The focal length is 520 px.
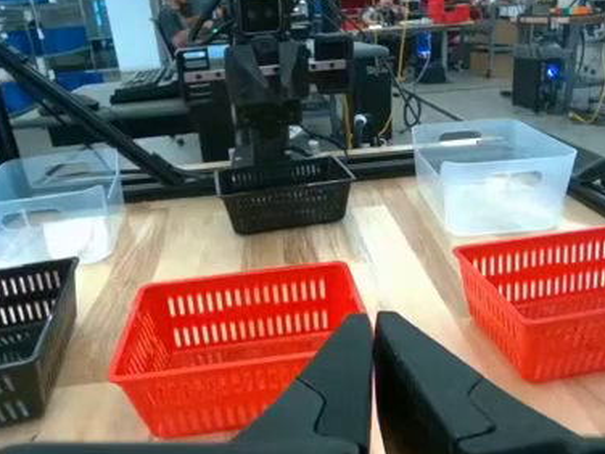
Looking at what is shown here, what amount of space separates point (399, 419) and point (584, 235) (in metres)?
0.39

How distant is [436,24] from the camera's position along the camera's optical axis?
408.5cm

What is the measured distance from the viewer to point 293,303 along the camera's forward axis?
1.282ft

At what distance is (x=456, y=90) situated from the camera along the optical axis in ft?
14.70

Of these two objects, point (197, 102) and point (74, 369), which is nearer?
point (74, 369)

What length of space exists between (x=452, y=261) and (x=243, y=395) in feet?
0.90

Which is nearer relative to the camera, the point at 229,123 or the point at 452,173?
the point at 452,173

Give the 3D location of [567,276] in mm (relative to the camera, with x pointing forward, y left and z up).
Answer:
(411, -213, -40)

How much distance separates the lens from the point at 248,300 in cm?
38.7

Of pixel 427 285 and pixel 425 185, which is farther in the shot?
pixel 425 185

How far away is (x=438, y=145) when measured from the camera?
0.70m

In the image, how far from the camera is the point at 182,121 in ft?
3.97

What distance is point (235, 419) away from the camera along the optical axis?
1.026 feet

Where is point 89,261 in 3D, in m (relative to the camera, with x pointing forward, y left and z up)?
(0.572, 0.229, -0.038)

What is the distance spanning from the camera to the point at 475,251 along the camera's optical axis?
1.317 ft

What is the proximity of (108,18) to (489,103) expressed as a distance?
2986 mm

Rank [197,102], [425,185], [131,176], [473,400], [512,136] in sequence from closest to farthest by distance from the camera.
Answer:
[473,400], [197,102], [425,185], [512,136], [131,176]

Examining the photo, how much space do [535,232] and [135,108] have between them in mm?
951

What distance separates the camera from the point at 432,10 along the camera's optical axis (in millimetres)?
4077

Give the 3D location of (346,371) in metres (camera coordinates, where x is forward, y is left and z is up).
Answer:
(0.076, -0.007, -0.021)

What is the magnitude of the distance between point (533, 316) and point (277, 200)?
302 millimetres

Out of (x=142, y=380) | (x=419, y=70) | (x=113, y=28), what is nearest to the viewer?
(x=142, y=380)

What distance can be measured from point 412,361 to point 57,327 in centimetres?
36.9
